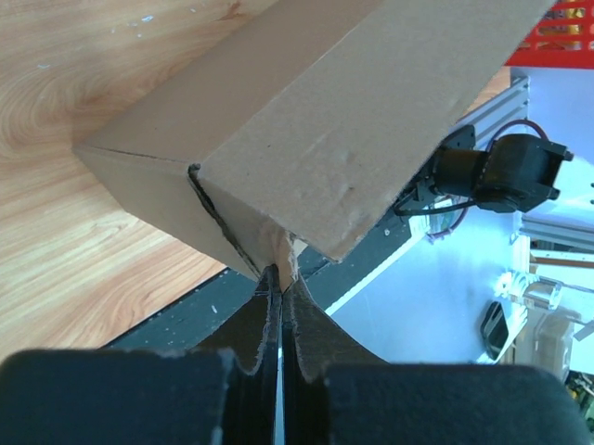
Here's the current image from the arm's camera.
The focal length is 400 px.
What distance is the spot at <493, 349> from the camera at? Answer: That's 84.7 cm.
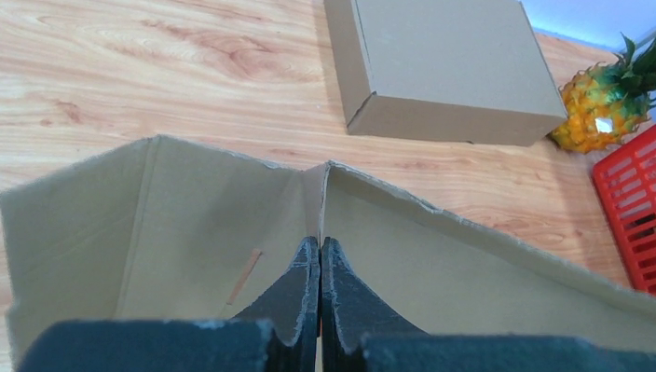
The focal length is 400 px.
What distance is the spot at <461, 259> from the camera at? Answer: That's 21.2 cm.
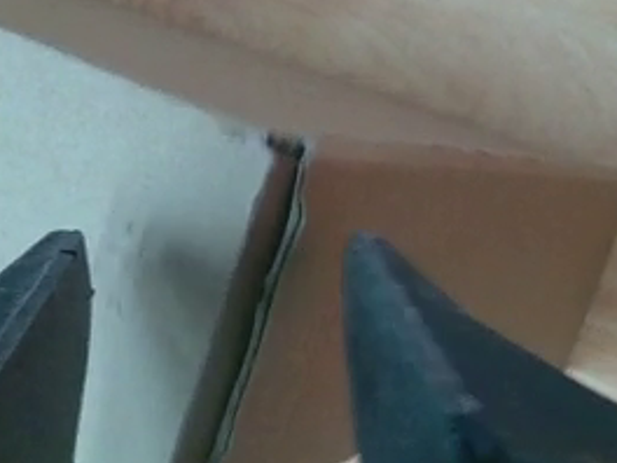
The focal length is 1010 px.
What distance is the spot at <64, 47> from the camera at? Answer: That's 16.9 cm.
